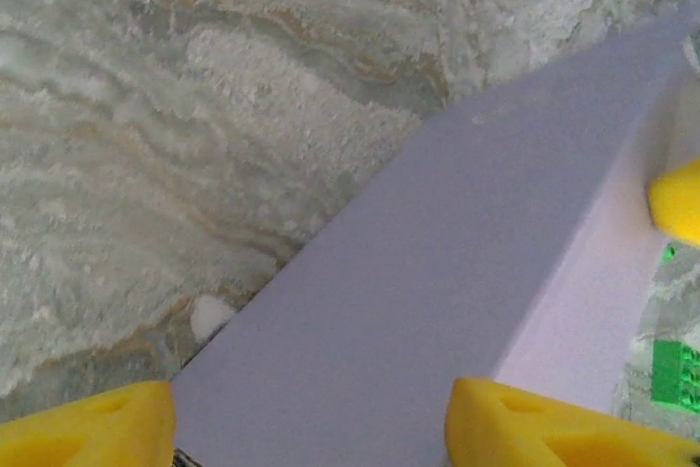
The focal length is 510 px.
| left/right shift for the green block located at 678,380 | right: 27.6 cm |
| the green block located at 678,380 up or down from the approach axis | down |
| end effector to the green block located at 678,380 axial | 22.3 cm |
